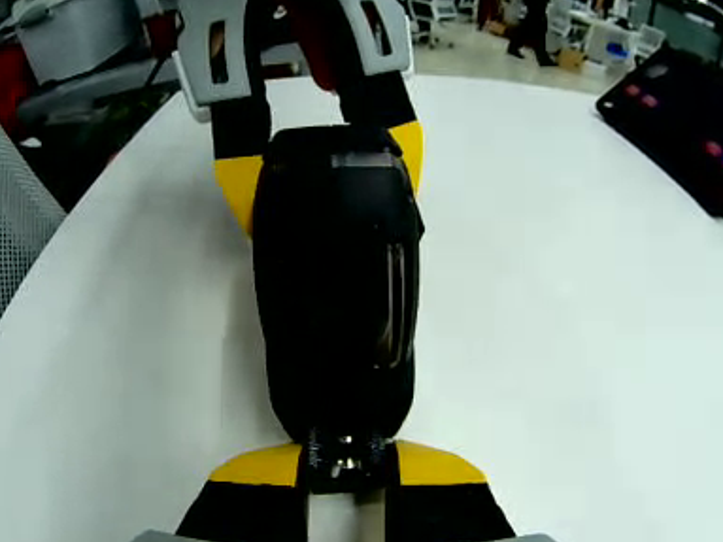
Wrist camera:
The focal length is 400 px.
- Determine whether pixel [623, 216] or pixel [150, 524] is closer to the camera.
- Pixel [150, 524].
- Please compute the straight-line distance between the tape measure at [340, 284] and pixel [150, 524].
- Approx. 0.113 meters.
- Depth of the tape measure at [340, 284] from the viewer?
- Approx. 0.101 meters.
